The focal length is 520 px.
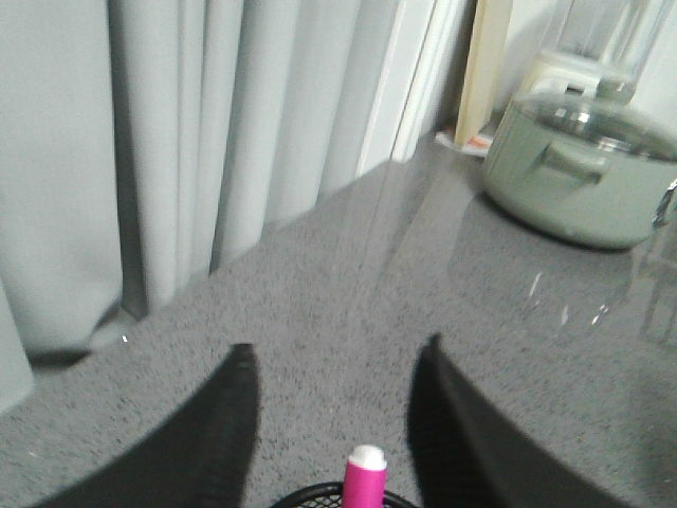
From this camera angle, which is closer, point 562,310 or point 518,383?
point 518,383

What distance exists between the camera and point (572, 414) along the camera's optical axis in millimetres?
402

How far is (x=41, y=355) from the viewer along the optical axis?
1.208ft

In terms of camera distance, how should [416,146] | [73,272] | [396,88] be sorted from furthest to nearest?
[416,146] > [396,88] > [73,272]

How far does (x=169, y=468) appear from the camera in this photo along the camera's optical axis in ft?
0.221

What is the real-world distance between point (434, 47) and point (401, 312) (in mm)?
421

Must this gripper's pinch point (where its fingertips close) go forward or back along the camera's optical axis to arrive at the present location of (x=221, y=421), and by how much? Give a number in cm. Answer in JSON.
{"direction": "back", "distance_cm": 3.6}

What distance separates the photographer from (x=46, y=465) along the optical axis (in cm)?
28.0

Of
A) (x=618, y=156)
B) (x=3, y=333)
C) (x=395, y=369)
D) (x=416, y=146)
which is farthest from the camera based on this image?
(x=416, y=146)

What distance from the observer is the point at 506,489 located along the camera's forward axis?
0.065 m

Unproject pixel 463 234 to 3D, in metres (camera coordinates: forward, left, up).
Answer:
(0.636, -0.152, -0.002)

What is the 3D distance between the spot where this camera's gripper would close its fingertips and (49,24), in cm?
25.6

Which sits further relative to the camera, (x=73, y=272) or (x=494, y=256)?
(x=494, y=256)

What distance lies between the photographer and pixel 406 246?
0.581 m

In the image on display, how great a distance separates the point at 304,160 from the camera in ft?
1.902

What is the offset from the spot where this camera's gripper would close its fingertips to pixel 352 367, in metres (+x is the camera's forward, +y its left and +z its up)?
(0.278, -0.011, -0.069)

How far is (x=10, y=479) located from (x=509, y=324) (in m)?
0.397

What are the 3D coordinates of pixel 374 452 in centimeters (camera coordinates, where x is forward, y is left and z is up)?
(19.0, -1.3, -8.0)

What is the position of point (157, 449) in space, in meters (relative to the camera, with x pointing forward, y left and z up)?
(0.072, 0.025, -0.030)

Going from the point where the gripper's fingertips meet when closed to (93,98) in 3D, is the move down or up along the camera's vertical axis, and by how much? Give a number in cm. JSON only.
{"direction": "up", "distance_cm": 11.2}

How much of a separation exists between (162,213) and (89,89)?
0.362 feet

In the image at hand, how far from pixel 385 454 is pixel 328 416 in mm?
44

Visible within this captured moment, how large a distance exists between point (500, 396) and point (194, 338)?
0.773ft

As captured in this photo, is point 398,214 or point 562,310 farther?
point 398,214

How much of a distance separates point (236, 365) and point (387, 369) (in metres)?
0.318

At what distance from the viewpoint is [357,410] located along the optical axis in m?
0.360

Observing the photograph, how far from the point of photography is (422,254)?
0.572 m
